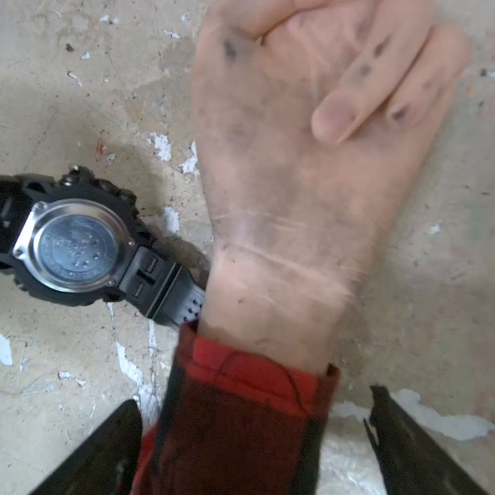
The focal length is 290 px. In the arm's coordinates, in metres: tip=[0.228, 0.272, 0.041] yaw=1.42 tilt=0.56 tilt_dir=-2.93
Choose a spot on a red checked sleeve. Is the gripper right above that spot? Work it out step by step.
Red checked sleeve: at (230, 450)
Going straight down, the gripper lands at: (256, 415)
Gap right in the picture ~ -0.003 m
Gap up in the picture ~ 0.000 m
Picture right, in the arm's axes = (cos(yaw), sin(yaw)) = (cos(1.42), sin(1.42)) = (0.150, 0.989)
Picture up, in the arm's axes = (-sin(yaw), cos(yaw)) = (-0.989, 0.150)
Move = gap right * picture right + gap up * picture up = -0.003 * (0.150, 0.989) + 0.000 * (-0.989, 0.150) = (0.000, -0.003) m
New position = tip + move = (0.228, 0.272) + (0.000, -0.003) = (0.228, 0.269) m
Distance to move = sqrt(0.000**2 + (-0.003)**2) = 0.003 m
Lined up (within 0.02 m)? 0.003 < 0.02, so yes
